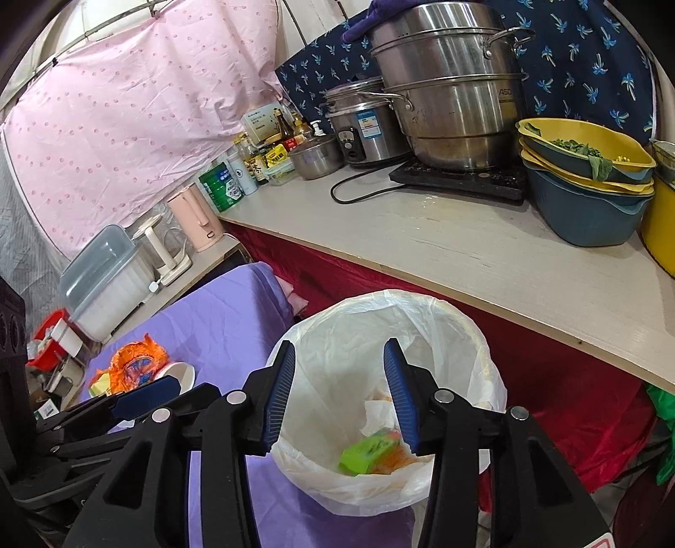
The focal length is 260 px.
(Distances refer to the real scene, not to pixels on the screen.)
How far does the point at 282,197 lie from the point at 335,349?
587 millimetres

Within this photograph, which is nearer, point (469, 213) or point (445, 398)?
point (445, 398)

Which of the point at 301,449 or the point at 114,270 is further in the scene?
the point at 114,270

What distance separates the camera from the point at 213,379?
357 mm

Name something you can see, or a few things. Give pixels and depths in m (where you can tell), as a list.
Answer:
- paper cup (182, 374): 0.350 m
- purple-covered table (220, 320): 0.471 m
- green wrapper (368, 453): 0.294 m
- white plastic liner (464, 332): 0.258 m
- orange snack bag (137, 364): 0.326 m
- dish box (105, 278)

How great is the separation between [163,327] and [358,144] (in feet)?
2.262

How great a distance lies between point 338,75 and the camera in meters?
0.778

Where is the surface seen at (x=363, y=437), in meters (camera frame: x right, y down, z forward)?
(0.044, 0.280, 0.414)

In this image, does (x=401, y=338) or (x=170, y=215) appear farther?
(x=170, y=215)

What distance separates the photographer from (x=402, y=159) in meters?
0.661

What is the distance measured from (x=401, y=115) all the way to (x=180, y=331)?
2.053 feet

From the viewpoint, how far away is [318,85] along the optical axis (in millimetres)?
888

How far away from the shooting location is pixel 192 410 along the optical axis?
4.18 inches

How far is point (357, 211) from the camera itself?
52.0 centimetres

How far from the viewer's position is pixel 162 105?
692mm

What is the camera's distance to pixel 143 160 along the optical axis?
2.437ft

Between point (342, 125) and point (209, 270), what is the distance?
59.6 centimetres

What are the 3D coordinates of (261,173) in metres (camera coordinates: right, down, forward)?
(-0.333, -0.471, 1.023)
